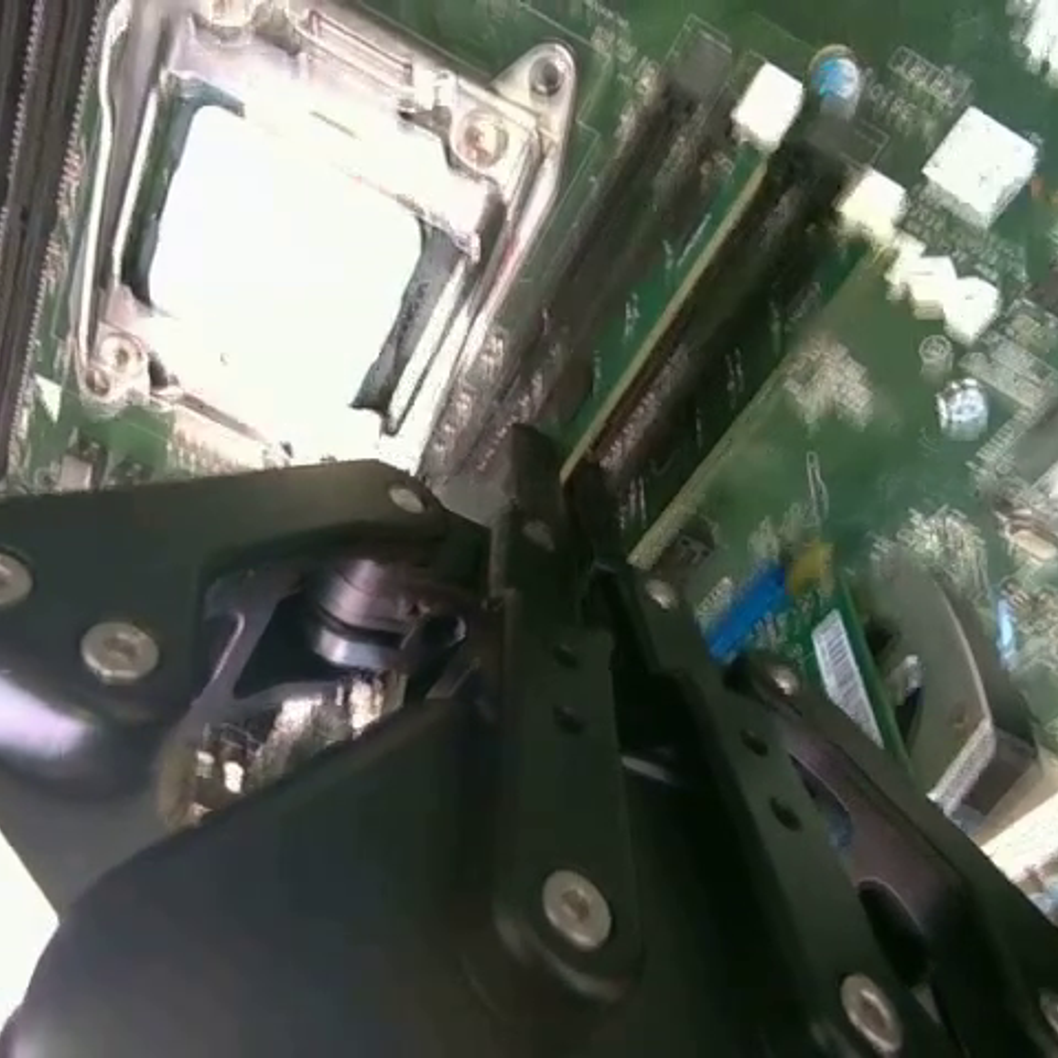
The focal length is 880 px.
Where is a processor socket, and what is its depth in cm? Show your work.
Position in the image: (340, 197)
Endpoints: (134, 178), (516, 275)
Apparent span = sqrt((516 - 134)**2 + (275 - 178)**2) = 394 px
Physical span ~ 7.0 cm
Depth = focal length * physical span / apparent span = 880 * 7.0 / 394 = 15.6 cm
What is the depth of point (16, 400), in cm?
18.8
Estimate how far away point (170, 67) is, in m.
0.143
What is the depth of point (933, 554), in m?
0.176
